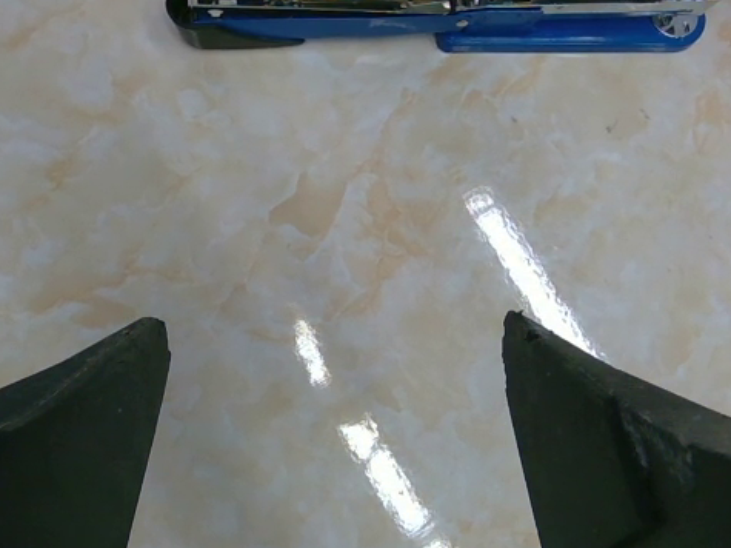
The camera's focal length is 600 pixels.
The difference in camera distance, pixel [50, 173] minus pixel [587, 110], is -0.049m.
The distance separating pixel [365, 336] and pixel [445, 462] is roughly 0.073m.
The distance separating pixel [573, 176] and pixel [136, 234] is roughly 0.228m.
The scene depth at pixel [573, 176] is 0.326m.
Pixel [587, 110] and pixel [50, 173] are 0.282m apart.
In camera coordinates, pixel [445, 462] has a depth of 0.300m.
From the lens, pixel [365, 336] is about 0.300m away.
